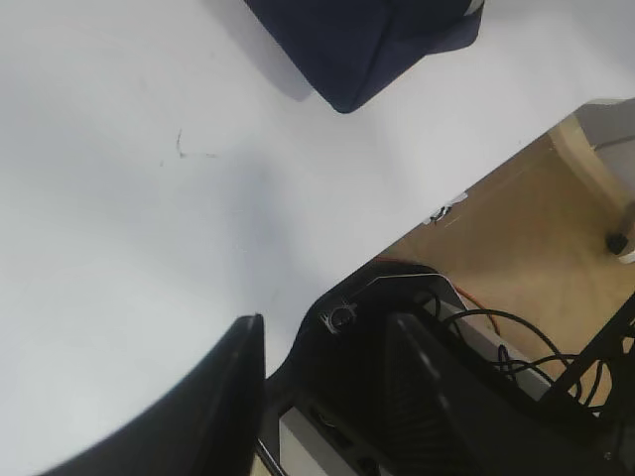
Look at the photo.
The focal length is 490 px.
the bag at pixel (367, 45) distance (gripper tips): 0.223m
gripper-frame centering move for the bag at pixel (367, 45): right by 0.026m, up by 0.066m
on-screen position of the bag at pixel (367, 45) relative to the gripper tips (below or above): above
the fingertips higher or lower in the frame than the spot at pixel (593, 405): higher
